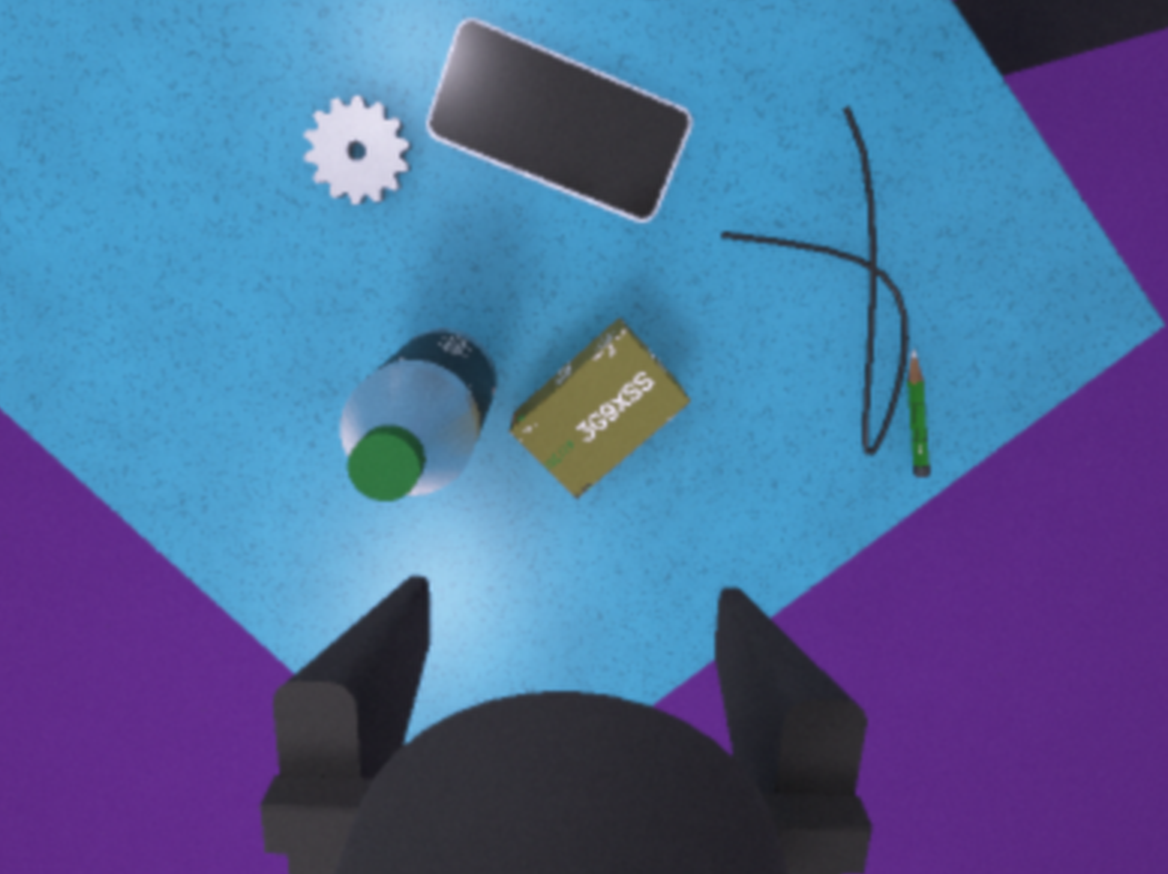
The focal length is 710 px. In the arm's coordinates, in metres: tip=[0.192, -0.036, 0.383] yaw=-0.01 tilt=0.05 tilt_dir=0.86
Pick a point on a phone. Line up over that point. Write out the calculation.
Phone: pixel (556, 121)
Going straight down, the gripper lands at: (568, 345)
Error right in the picture ≈ -0.011 m
Error up in the picture ≈ 0.132 m
Picture right, in the arm's axes = (cos(yaw), sin(yaw)) = (cos(-0.01), sin(-0.01)) = (1.000, -0.010)
Picture up, in the arm's axes = (-sin(yaw), cos(yaw)) = (0.010, 1.000)
Move = error right × picture right + error up × picture up = -0.011 × (1.000, -0.010) + 0.132 × (0.010, 1.000) = (-0.010, 0.132) m
New position = tip + move = (0.192, -0.036) + (-0.010, 0.132) = (0.182, 0.096) m
Distance to move = √((-0.010)² + 0.132²) = 0.132 m
Already lined up (within 0.02 m)? 0.132 ≥ 0.02, so no
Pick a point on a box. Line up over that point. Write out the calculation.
Box: pixel (599, 409)
Going straight down, the gripper lands at: (568, 345)
Error right in the picture ≈ 0.018 m
Error up in the picture ≈ -0.029 m
Picture right, in the arm's axes = (cos(yaw), sin(yaw)) = (cos(-0.01), sin(-0.01)) = (1.000, -0.010)
Picture up, in the arm's axes = (-sin(yaw), cos(yaw)) = (0.010, 1.000)
Move = error right × picture right + error up × picture up = 0.018 × (1.000, -0.010) + (-0.029) × (0.010, 1.000) = (0.018, -0.029) m
New position = tip + move = (0.192, -0.036) + (0.018, -0.029) = (0.210, -0.065) m
Distance to move = √(0.018² + (-0.029)²) = 0.034 m
Already lined up (within 0.02 m)? 0.034 ≥ 0.02, so no
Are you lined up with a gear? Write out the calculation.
Gear: pixel (340, 145)
Going straight down, the gripper lands at: (568, 345)
Error right in the picture ≈ -0.133 m
Error up in the picture ≈ 0.114 m
Picture right, in the arm's axes = (cos(yaw), sin(yaw)) = (cos(-0.01), sin(-0.01)) = (1.000, -0.010)
Picture up, in the arm's axes = (-sin(yaw), cos(yaw)) = (0.010, 1.000)
Move = error right × picture right + error up × picture up = -0.133 × (1.000, -0.010) + 0.114 × (0.010, 1.000) = (-0.132, 0.115) m
New position = tip + move = (0.192, -0.036) + (-0.132, 0.115) = (0.060, 0.079) m
Distance to move = √((-0.132)² + 0.115²) = 0.175 m
Lined up (within 0.02 m)? 0.175 ≥ 0.02, so no
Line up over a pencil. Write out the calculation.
Pencil: pixel (917, 418)
Going straight down, the gripper lands at: (568, 345)
Error right in the picture ≈ 0.221 m
Error up in the picture ≈ -0.039 m
Picture right, in the arm's axes = (cos(yaw), sin(yaw)) = (cos(-0.01), sin(-0.01)) = (1.000, -0.010)
Picture up, in the arm's axes = (-sin(yaw), cos(yaw)) = (0.010, 1.000)
Move = error right × picture right + error up × picture up = 0.221 × (1.000, -0.010) + (-0.039) × (0.010, 1.000) = (0.221, -0.041) m
New position = tip + move = (0.192, -0.036) + (0.221, -0.041) = (0.413, -0.077) m
Distance to move = √(0.221² + (-0.041)²) = 0.225 m
Already lined up (within 0.02 m)? 0.225 ≥ 0.02, so no
